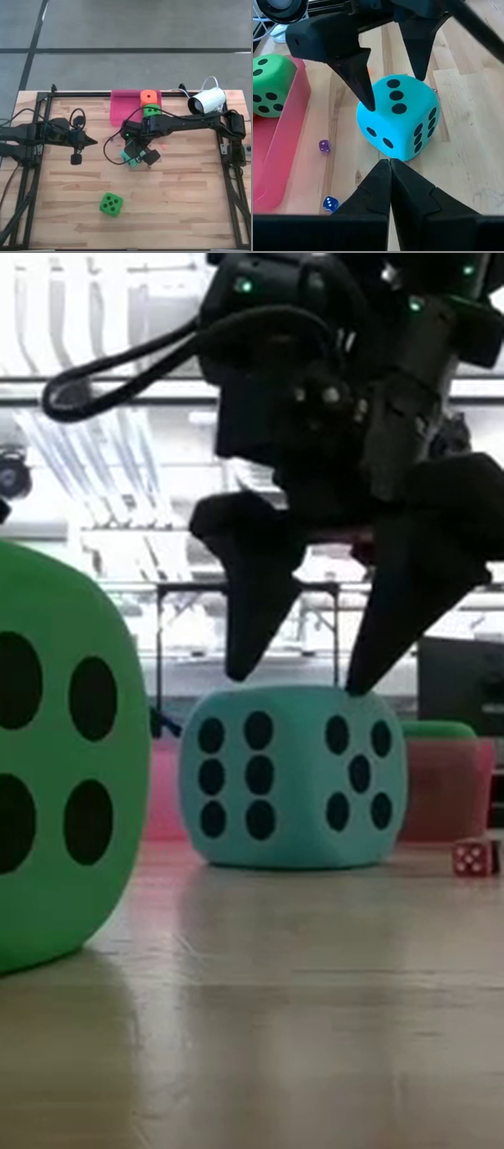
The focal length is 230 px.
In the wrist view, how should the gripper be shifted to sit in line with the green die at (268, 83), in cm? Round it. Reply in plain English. 16 cm left and 0 cm up to line up with the green die at (268, 83).
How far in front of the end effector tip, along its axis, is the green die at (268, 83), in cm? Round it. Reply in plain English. 24 cm or so.
